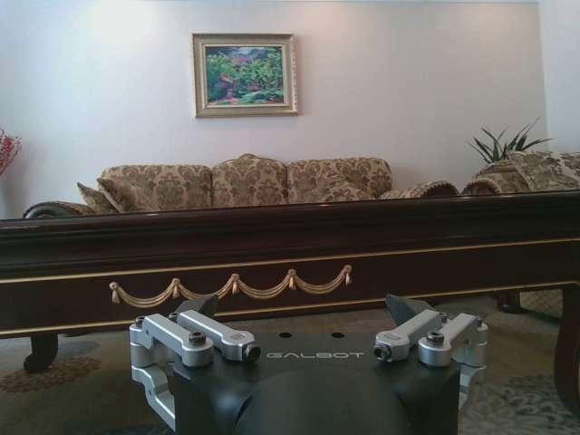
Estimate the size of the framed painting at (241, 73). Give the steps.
True span ≈ 74.7 cm
Opposite edges: (194, 75), (296, 72)
Apparent span = √((296 − 194)² + (75 − 72)²) = 102 px
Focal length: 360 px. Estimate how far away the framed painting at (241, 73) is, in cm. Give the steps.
Distance = focal length × true span / apparent span = 360 × 74.7 / 102 = 263.6 cm
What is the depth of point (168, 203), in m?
2.197
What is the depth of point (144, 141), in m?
2.522
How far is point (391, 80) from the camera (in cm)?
273.8
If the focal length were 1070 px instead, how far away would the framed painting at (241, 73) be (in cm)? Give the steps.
Distance = focal length × true span / apparent span = 1070 × 74.7 / 102 = 783.6 cm
